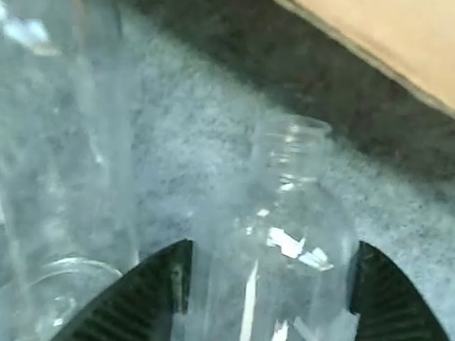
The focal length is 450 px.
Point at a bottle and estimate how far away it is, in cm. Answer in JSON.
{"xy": [275, 240], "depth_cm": 11.9}
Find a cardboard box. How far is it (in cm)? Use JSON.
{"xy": [444, 9], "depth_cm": 11.0}
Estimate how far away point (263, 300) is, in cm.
12.0
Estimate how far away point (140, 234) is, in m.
0.13
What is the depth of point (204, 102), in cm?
12.0
